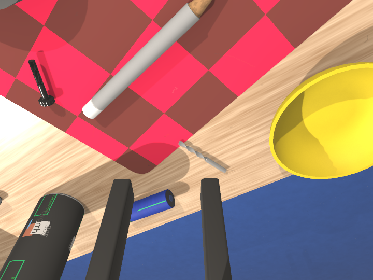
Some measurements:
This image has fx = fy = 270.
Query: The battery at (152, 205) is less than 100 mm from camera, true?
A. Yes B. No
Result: B. No
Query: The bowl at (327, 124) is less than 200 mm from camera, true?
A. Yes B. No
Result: B. No
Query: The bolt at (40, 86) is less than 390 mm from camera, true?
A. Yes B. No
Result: A. Yes
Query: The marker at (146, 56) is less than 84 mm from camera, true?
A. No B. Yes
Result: A. No
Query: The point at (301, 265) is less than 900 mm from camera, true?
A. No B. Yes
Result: A. No
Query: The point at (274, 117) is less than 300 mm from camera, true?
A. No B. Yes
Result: B. Yes
